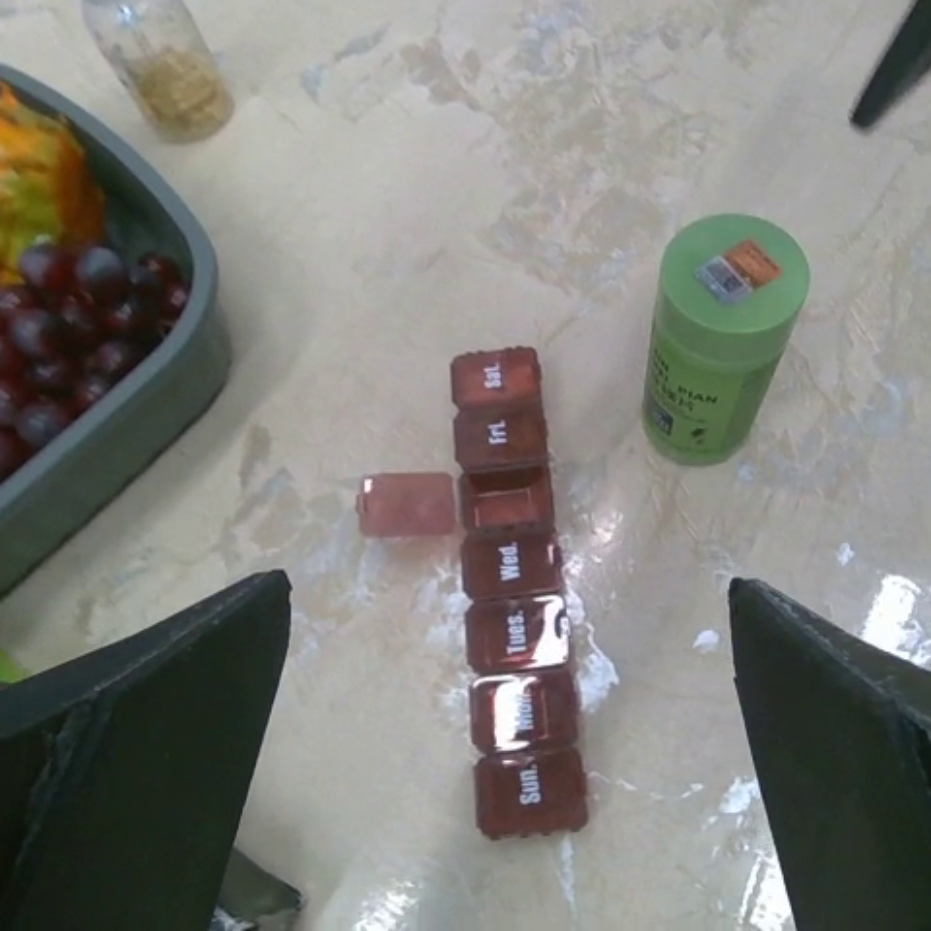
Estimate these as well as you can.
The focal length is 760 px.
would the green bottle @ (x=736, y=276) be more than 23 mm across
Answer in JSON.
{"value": true}
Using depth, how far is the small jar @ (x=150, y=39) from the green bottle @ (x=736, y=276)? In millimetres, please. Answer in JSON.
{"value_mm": 339}
